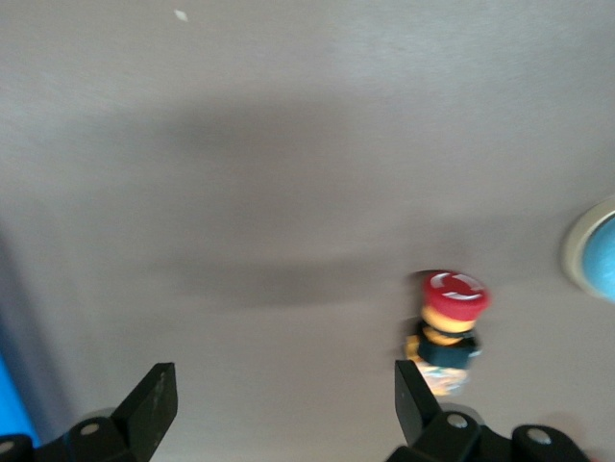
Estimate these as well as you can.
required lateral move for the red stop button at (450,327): Right
